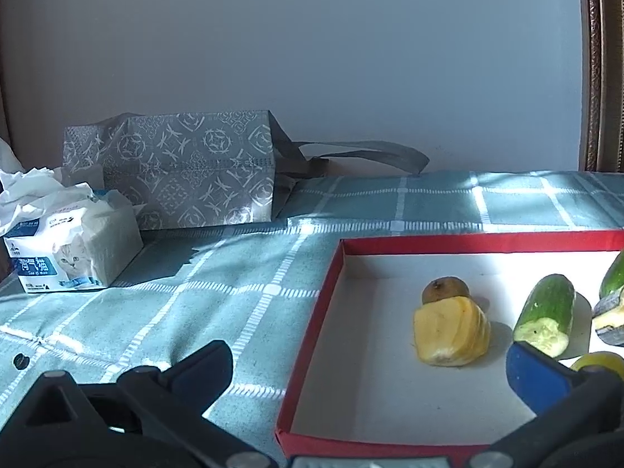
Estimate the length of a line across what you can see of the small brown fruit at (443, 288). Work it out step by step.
Real span: about 2.9 cm
Endpoints: (422, 292), (466, 285)
Span in pixels = sqrt((466 - 422)^2 + (292 - 285)^2) = 45 px
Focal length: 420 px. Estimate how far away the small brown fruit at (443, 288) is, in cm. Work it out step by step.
Distance = focal length * real span / span in pixels = 420 * 2.9 / 45 = 27.1 cm
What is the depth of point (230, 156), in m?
0.415
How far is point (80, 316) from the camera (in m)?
0.294
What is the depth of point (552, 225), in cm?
38.5
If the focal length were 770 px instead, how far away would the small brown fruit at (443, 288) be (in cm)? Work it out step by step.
Distance = focal length * real span / span in pixels = 770 * 2.9 / 45 = 49.6 cm
